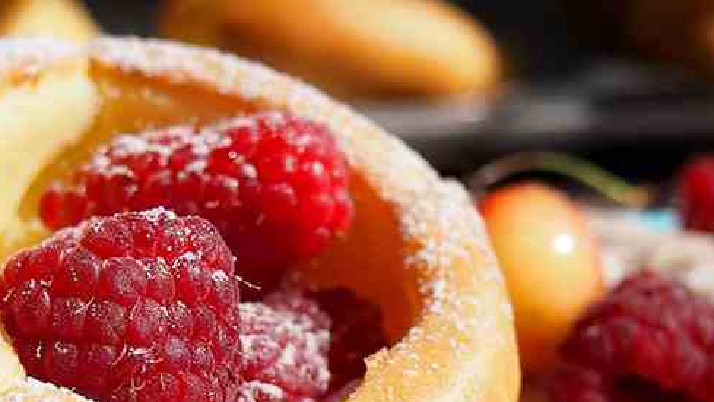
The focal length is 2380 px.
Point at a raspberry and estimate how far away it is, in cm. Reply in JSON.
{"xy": [224, 187], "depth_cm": 22.7}
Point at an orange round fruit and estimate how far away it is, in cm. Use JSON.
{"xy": [542, 265], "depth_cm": 26.1}
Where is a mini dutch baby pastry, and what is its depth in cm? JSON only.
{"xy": [164, 348], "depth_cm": 20.7}
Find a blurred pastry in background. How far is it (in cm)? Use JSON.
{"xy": [332, 27], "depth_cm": 37.1}
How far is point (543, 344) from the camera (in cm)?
26.1
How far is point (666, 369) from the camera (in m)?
0.248
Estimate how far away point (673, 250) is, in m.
0.290
